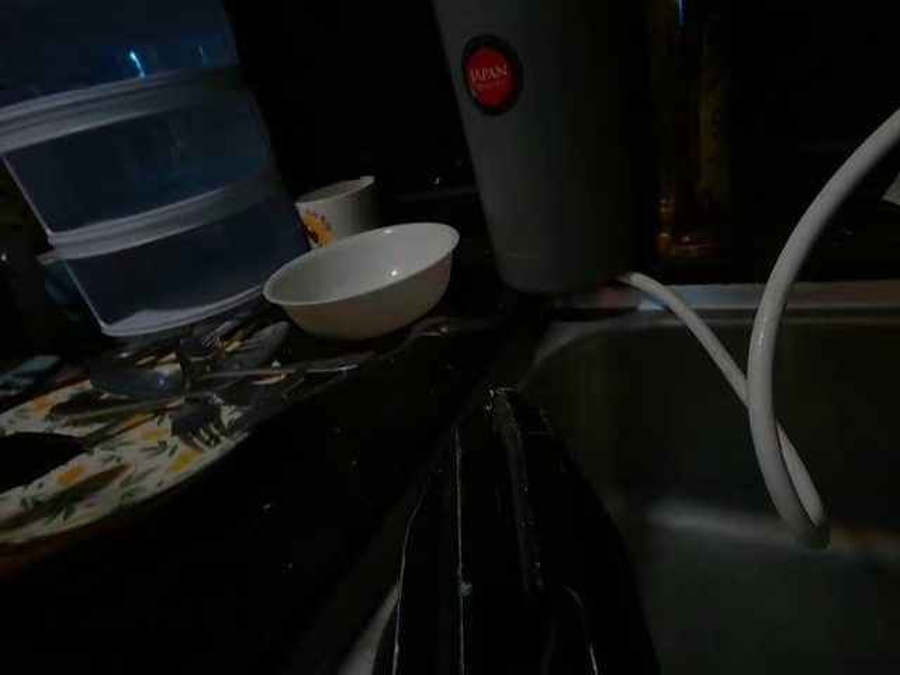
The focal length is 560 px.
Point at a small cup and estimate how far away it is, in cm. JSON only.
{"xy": [335, 211], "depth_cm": 53.8}
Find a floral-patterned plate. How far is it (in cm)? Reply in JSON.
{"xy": [155, 460], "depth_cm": 28.3}
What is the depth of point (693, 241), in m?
0.416
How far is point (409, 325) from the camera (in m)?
0.415
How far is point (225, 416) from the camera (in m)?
0.305
